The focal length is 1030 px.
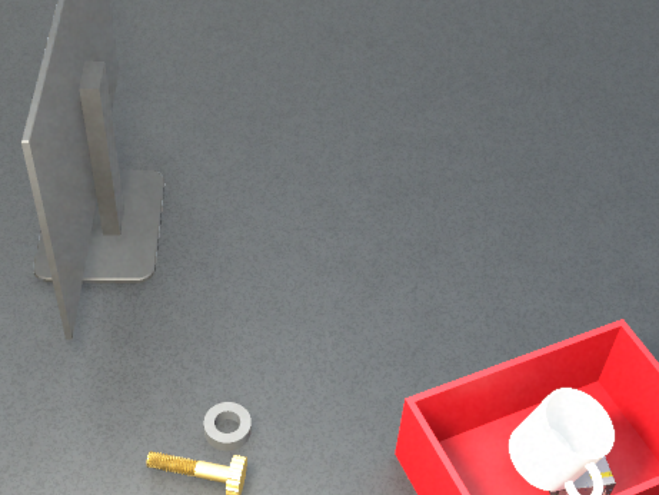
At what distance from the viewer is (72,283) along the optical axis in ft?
4.085

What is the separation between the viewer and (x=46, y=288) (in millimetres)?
1404

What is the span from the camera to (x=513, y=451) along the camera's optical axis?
1.200 metres

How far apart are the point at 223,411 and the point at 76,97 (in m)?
0.427

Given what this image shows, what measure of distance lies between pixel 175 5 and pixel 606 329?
1021mm

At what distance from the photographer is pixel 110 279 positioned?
1.409 metres

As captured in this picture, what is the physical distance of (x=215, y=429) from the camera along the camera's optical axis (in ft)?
4.095

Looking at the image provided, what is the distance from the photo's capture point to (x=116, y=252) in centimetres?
144.1

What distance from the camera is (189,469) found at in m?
1.199

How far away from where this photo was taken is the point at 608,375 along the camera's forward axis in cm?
132.0

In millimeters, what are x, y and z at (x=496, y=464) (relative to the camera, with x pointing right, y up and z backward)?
(202, -262, -1257)

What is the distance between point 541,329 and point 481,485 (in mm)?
261

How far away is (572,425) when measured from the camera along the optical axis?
4.016 feet

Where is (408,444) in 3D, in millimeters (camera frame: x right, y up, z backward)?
(91, -229, -1207)

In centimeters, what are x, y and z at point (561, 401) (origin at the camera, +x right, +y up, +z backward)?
(26.7, -17.7, -120.1)
